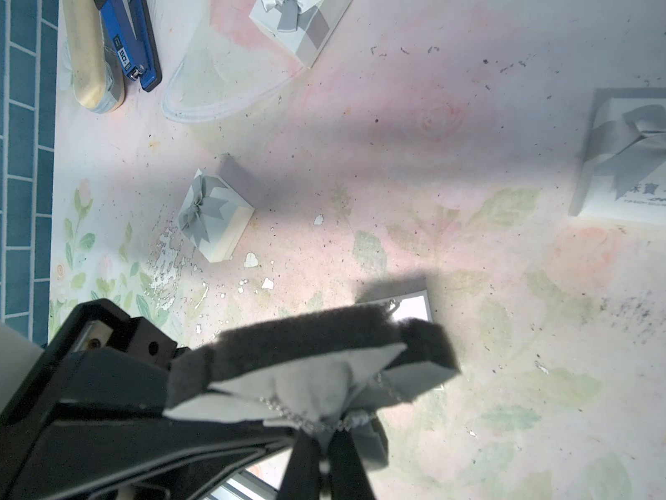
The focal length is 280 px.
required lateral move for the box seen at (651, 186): Right.
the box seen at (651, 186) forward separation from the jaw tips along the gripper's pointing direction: 0.123 m.
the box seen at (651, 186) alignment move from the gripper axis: Right by 0.216 m and up by 0.046 m.
